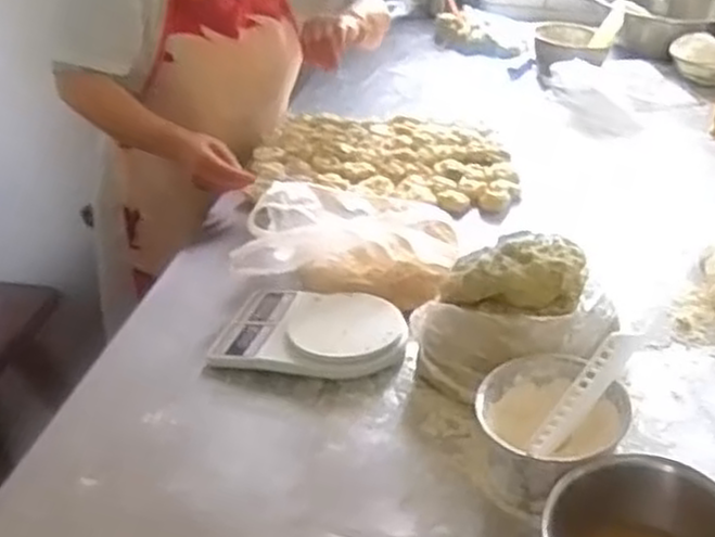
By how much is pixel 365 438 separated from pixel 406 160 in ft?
2.12

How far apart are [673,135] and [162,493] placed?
1.12 meters

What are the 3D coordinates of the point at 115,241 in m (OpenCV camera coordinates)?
(-0.400, -0.039, 1.550)

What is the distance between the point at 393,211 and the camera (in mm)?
1216

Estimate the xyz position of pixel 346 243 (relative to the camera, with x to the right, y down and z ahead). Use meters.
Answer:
(-0.007, -0.029, 1.073)

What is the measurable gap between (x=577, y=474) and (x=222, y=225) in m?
0.78

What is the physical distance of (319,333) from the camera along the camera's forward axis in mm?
984

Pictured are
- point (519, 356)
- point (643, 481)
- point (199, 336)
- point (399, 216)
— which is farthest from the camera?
point (399, 216)

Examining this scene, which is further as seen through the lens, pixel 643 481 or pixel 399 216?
pixel 399 216

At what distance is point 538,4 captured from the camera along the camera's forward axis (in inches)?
83.02

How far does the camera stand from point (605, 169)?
1375 mm

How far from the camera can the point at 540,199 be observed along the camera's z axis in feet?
4.25

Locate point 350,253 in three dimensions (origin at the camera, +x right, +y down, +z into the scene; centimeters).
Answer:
(-0.2, -1.7, 105.6)

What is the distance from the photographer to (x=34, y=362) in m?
1.36

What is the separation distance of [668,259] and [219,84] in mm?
771

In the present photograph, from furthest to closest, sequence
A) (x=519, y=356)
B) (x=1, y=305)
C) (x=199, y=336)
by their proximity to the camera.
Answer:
1. (x=1, y=305)
2. (x=199, y=336)
3. (x=519, y=356)

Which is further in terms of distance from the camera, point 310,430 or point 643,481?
point 310,430

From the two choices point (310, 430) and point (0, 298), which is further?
point (0, 298)

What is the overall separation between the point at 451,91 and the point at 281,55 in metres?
0.42

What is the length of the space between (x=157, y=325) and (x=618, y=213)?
0.70 metres

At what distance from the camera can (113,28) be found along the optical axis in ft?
4.85

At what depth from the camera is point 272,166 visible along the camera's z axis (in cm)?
139.1

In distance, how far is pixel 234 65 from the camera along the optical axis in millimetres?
1426
